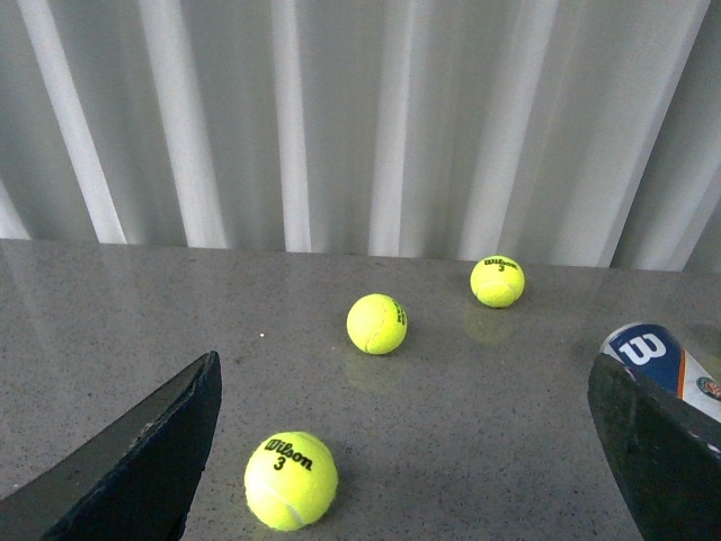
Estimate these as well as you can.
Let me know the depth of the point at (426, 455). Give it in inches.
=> Close to 15.7 inches.
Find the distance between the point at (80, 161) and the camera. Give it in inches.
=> Maybe 24.9 inches.
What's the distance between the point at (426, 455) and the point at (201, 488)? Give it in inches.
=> Looks like 7.5 inches.
